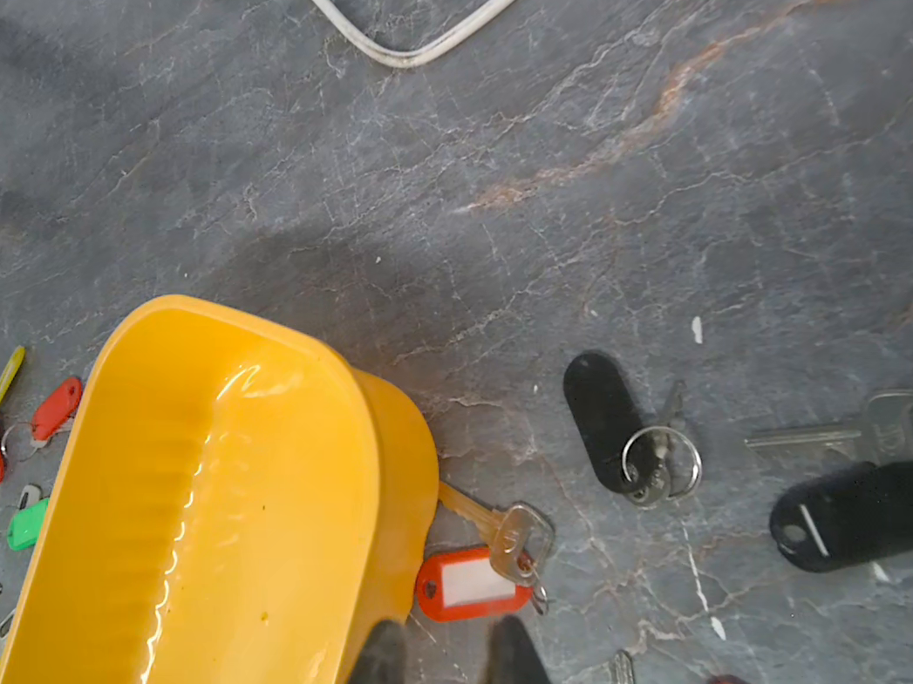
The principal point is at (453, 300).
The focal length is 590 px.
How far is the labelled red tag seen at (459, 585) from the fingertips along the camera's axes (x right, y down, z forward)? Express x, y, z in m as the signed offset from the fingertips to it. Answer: (0.005, 0.054, 0.133)
